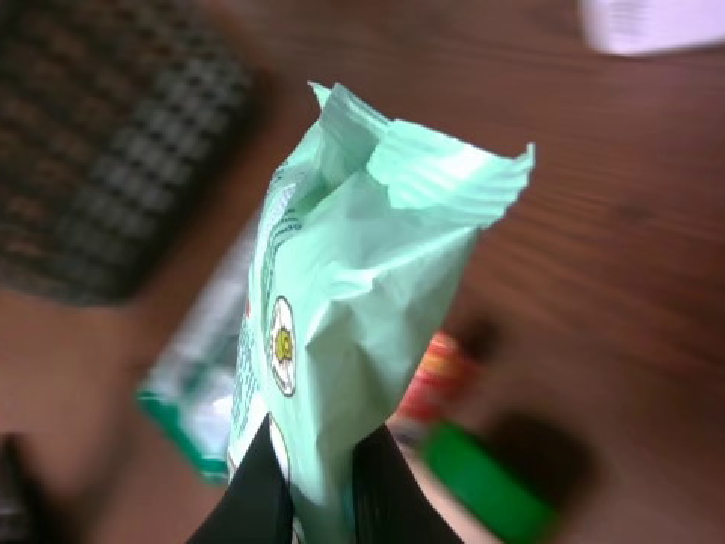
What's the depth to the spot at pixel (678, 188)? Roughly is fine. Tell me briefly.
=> 303 millimeters or so.
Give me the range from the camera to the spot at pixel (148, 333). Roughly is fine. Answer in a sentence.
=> I'd estimate 510 millimeters.
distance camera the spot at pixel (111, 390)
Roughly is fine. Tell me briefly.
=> Depth: 501 millimeters.
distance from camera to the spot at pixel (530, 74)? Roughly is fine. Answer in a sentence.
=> I'd say 398 millimeters.
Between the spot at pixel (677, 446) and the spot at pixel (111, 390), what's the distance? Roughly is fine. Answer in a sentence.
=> They're about 491 millimeters apart.
